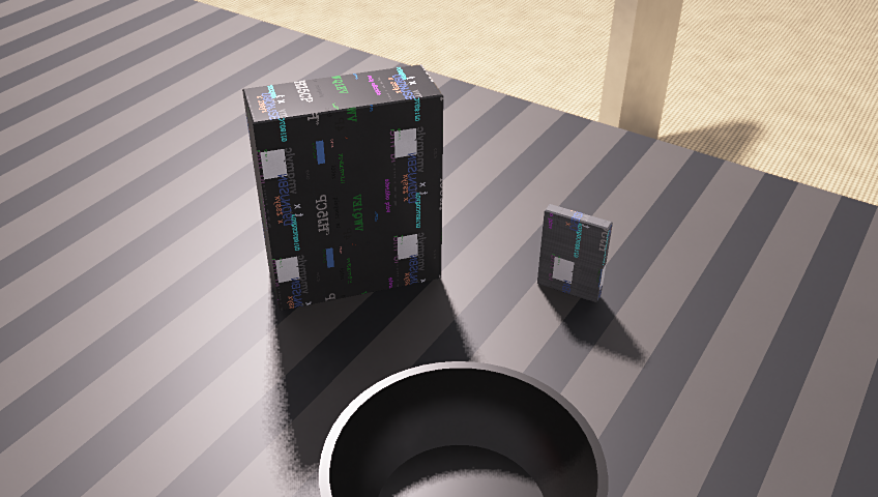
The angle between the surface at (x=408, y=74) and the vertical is 90°.
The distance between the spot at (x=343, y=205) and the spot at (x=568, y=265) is 13.4 cm.
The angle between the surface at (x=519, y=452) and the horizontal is 42°.
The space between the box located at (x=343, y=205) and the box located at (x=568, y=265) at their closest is 5.7 cm.
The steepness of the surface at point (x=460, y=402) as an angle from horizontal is 62°.
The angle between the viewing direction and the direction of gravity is 52°.
